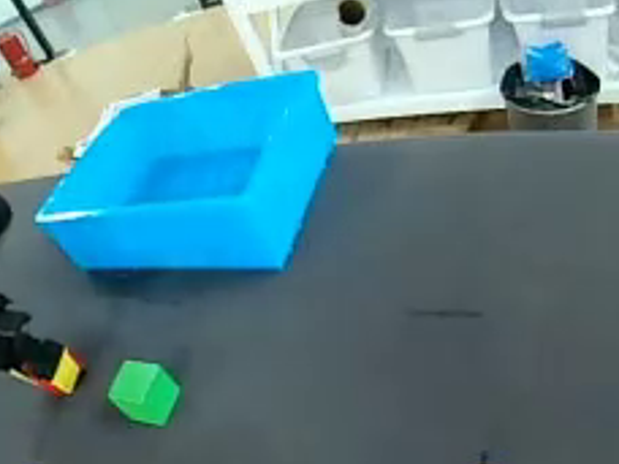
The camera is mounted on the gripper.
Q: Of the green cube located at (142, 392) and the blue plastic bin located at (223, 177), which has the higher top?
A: The blue plastic bin is taller.
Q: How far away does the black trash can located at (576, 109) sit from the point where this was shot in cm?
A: The camera is 116.0 centimeters from the black trash can located at (576, 109).
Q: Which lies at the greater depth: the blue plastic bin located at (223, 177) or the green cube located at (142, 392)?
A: The blue plastic bin is further.
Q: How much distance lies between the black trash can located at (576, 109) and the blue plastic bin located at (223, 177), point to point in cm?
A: That's roughly 101.2 centimeters.
